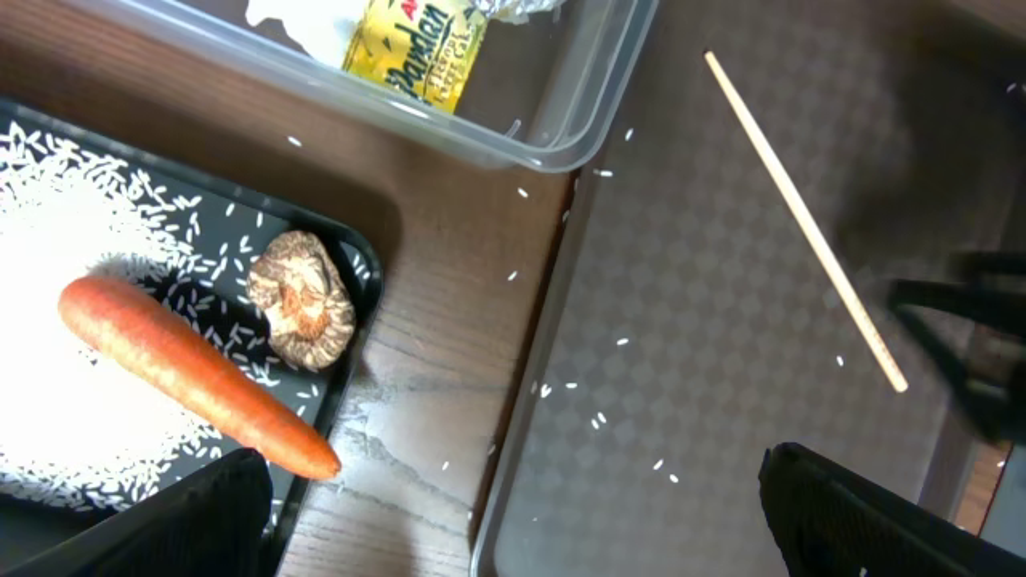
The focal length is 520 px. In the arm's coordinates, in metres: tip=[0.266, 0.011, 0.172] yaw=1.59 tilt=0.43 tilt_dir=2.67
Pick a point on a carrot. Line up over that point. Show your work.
Carrot: pixel (113, 313)
Going straight down, the gripper lands at: (442, 326)
Error right in the image: about -0.135 m
Error up in the image: about 0.014 m
Image right, in the arm's axes = (cos(yaw), sin(yaw)) = (cos(1.59), sin(1.59)) = (-0.019, 1.000)
Image up, in the arm's axes = (-sin(yaw), cos(yaw)) = (-1.000, -0.019)
Move = error right * image right + error up * image up = -0.135 * (-0.019, 1.000) + 0.014 * (-1.000, -0.019) = (-0.011, -0.135) m
Goal = tip + move = (0.266, 0.011) + (-0.011, -0.135) = (0.255, -0.124) m
Length of the move = sqrt((-0.011)^2 + (-0.135)^2) = 0.135 m
Lined up before the move (within 0.02 m)? 0.135 >= 0.02, so no
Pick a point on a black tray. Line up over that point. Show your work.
Black tray: pixel (37, 526)
Going straight down, the gripper lands at: (442, 326)
Error right in the image: about -0.185 m
Error up in the image: about -0.088 m
Image right, in the arm's axes = (cos(yaw), sin(yaw)) = (cos(1.59), sin(1.59)) = (-0.019, 1.000)
Image up, in the arm's axes = (-sin(yaw), cos(yaw)) = (-1.000, -0.019)
Move = error right * image right + error up * image up = -0.185 * (-0.019, 1.000) + (-0.088) * (-1.000, -0.019) = (0.092, -0.183) m
Goal = tip + move = (0.266, 0.011) + (0.092, -0.183) = (0.358, -0.172) m
Length of the move = sqrt(0.092^2 + (-0.183)^2) = 0.205 m
Lined up before the move (within 0.02 m)? 0.205 >= 0.02, so no
